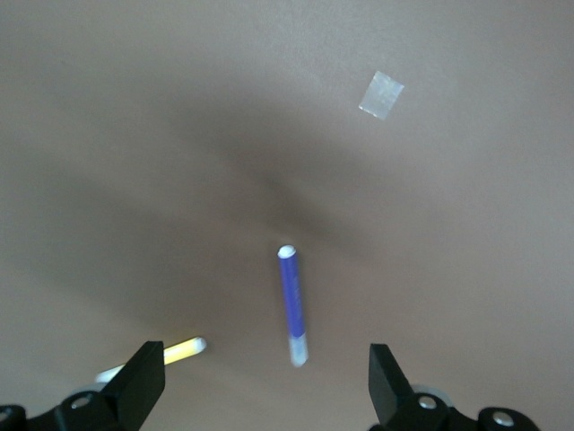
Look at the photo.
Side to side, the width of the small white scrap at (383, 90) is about 0.023 m.
